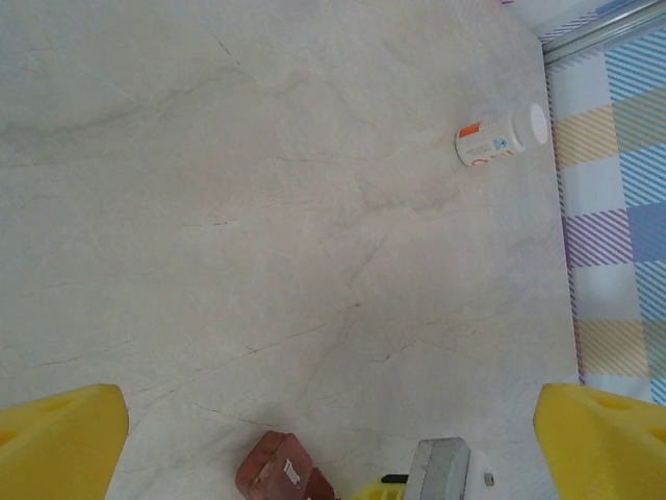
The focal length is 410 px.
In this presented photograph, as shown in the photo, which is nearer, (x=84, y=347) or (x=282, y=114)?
(x=84, y=347)

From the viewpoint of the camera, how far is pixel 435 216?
40.3 cm

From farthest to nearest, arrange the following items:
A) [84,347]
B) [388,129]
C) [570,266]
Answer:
[570,266] > [388,129] > [84,347]

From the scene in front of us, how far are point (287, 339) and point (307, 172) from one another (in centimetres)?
11.9

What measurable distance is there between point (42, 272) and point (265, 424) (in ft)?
0.487

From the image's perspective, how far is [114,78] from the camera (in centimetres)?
21.4

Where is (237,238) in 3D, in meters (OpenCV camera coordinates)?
(-0.055, -0.008, 0.252)

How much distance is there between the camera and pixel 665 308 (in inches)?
23.64

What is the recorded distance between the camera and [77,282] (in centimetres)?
19.2

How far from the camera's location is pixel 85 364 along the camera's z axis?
190 millimetres

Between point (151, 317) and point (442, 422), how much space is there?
0.281 m

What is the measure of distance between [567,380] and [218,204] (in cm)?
57.6

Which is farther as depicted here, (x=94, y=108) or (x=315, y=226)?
(x=315, y=226)

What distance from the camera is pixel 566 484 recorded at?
8.4 centimetres

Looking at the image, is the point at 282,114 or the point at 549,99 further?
the point at 549,99

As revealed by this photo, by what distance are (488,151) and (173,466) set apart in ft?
1.293

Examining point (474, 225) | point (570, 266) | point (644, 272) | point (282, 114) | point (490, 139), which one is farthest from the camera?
point (570, 266)

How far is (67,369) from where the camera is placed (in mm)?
184

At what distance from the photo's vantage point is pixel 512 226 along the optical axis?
522mm

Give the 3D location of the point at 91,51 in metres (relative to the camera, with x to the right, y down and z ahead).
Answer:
(-0.121, -0.103, 0.208)

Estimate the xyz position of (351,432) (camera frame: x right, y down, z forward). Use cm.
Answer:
(1.7, 13.1, 29.5)

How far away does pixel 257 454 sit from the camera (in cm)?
22.4

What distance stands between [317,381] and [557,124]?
69.0cm
